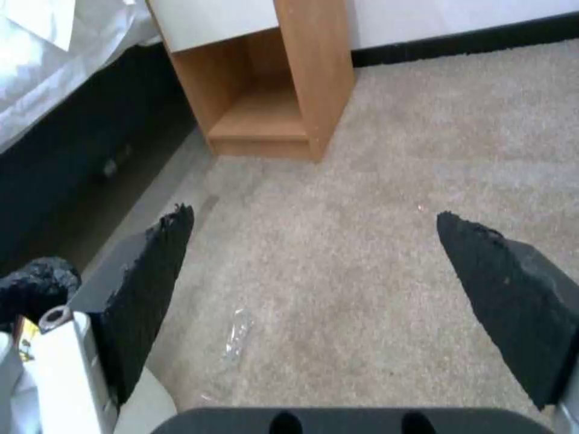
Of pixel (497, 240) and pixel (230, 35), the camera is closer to pixel (497, 240).
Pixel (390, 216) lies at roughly 61.1 centimeters from the camera.
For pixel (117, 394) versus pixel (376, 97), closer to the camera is pixel (117, 394).
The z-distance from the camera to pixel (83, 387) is 6.1 centimeters.
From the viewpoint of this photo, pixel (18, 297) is 36.9 centimeters away.
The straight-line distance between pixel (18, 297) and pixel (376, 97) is 86.0 centimeters.
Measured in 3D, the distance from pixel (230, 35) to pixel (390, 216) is 48.9 centimeters.
